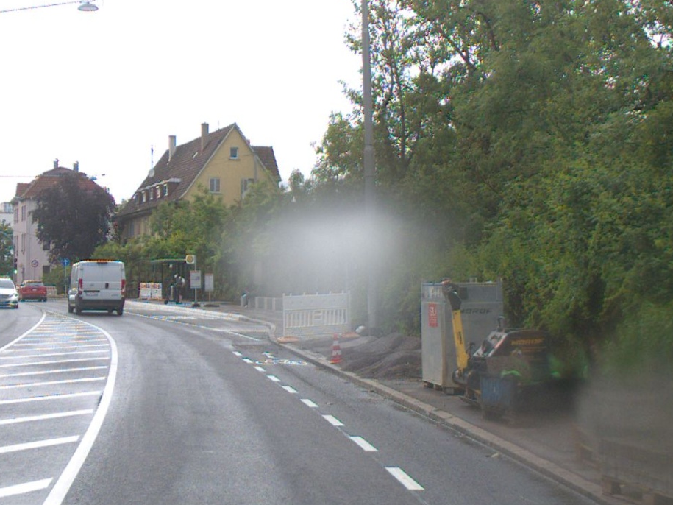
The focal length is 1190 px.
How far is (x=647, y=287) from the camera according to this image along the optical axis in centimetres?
1350

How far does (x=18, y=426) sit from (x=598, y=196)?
24.1 ft

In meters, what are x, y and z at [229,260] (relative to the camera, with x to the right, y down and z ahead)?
(-6.69, 0.53, 74.14)

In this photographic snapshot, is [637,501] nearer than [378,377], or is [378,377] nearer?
[637,501]

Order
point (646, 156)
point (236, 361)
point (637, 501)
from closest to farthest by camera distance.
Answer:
point (637, 501) < point (646, 156) < point (236, 361)

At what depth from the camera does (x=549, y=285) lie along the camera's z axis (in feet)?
56.2

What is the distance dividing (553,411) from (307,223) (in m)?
42.5

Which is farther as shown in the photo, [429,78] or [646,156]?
[429,78]

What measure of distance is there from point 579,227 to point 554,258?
12.3 feet

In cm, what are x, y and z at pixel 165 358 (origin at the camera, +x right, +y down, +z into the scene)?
(-338, 198, 2327)

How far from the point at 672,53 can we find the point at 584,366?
3903mm

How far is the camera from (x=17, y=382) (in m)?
17.5

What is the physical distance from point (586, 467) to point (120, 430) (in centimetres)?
479

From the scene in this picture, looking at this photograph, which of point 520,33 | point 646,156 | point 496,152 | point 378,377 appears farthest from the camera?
point 496,152

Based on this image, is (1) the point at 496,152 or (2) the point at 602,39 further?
(1) the point at 496,152

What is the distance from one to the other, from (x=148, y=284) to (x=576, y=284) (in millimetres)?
65437

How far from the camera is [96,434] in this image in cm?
1153

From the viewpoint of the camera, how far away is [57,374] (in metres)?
19.4

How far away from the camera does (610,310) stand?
51.2ft

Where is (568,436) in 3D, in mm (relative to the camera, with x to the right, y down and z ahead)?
(2202, 1673, 11464)

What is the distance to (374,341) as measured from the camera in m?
24.7

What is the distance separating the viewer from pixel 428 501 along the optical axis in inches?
329

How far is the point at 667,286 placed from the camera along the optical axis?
525 inches
